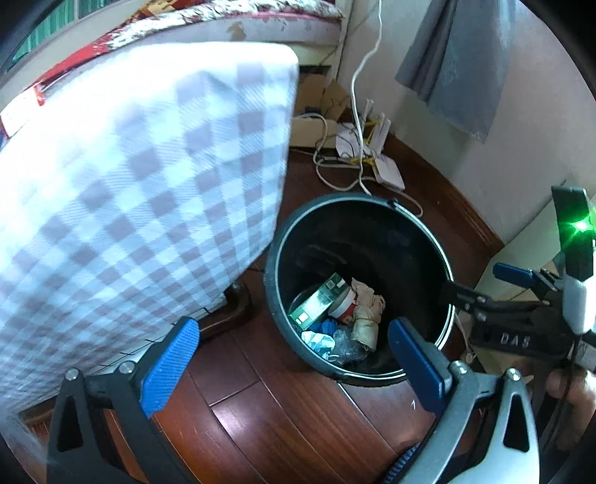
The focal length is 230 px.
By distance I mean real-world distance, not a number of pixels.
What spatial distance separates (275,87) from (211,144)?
1.76 inches

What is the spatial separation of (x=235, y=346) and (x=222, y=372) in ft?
0.195

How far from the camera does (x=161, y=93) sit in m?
0.065

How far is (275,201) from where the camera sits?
183 millimetres

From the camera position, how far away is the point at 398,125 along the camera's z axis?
697mm

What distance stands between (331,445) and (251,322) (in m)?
0.305

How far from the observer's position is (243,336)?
42.1cm

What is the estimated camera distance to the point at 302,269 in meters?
0.387

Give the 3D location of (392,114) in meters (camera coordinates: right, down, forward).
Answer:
(0.384, -0.532, 0.687)

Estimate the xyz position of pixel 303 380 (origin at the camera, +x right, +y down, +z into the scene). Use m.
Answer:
(0.022, 0.242, 0.390)

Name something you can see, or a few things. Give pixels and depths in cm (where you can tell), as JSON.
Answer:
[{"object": "white tissue wad", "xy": [317, 339], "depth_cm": 35.2}, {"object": "checked cloth", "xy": [129, 194], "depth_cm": 9.0}, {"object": "green box", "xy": [317, 300], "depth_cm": 41.2}, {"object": "black round bin", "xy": [440, 261], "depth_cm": 26.1}, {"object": "rubber band", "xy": [366, 316]}]

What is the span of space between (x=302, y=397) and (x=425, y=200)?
702 millimetres

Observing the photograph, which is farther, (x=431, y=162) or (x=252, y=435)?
(x=431, y=162)

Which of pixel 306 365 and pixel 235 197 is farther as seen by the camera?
pixel 306 365

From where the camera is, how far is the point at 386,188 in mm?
662

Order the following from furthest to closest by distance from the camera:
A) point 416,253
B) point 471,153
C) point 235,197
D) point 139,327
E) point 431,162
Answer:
point 431,162, point 471,153, point 416,253, point 139,327, point 235,197

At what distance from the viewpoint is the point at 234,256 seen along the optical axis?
0.691 feet

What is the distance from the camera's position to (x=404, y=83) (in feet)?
1.434
